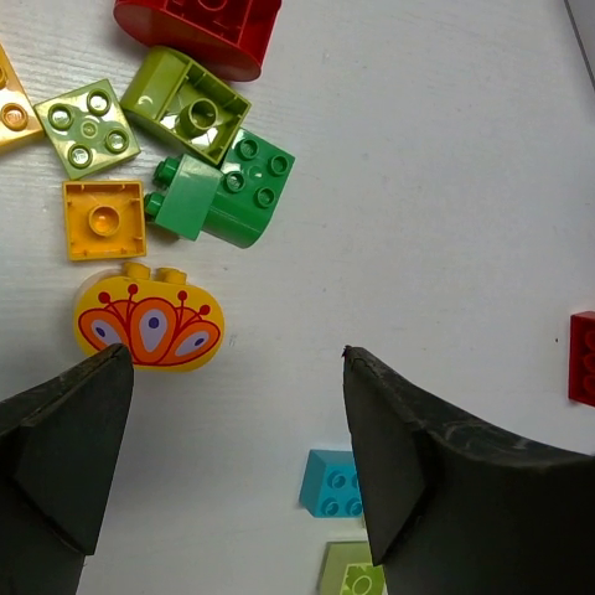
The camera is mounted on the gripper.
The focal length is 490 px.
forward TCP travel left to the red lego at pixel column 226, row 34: 0.122 meters
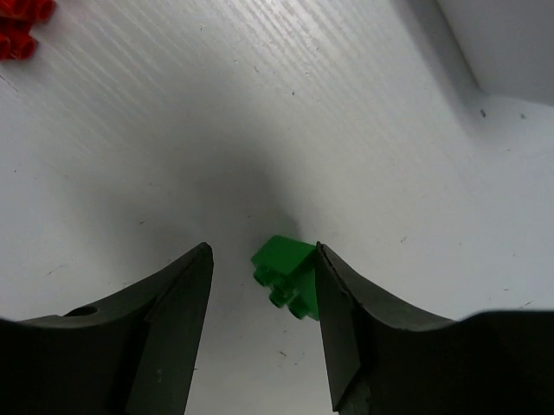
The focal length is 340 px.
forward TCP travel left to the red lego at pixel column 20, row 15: 0.040 meters
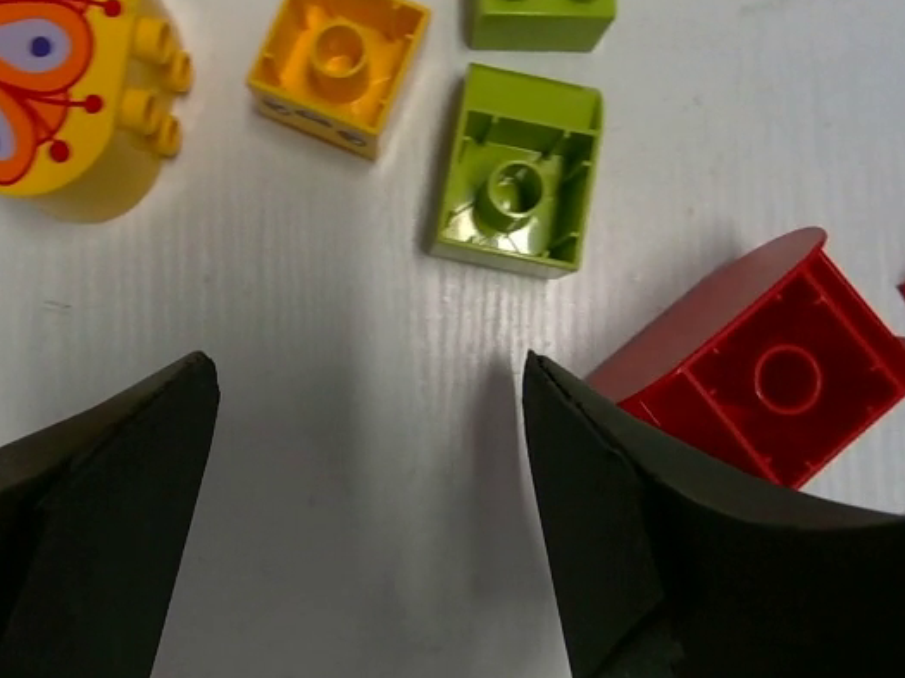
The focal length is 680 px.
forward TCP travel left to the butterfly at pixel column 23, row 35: 0.047 meters
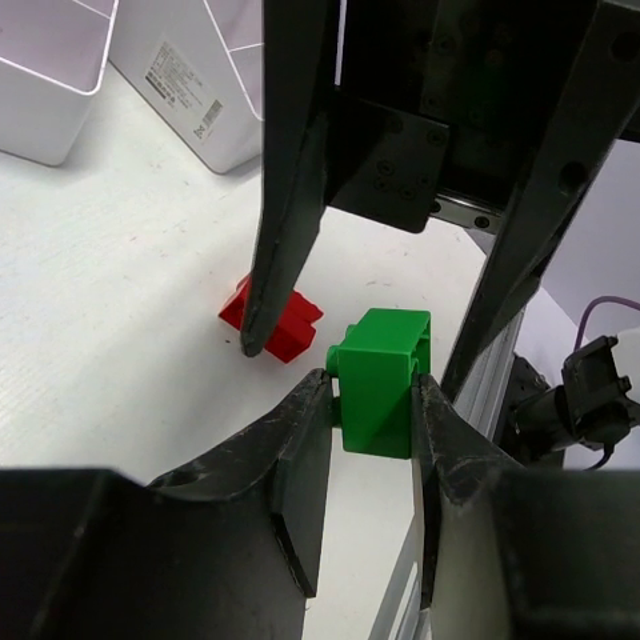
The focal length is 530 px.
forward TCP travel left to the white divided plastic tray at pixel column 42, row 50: 0.249 meters
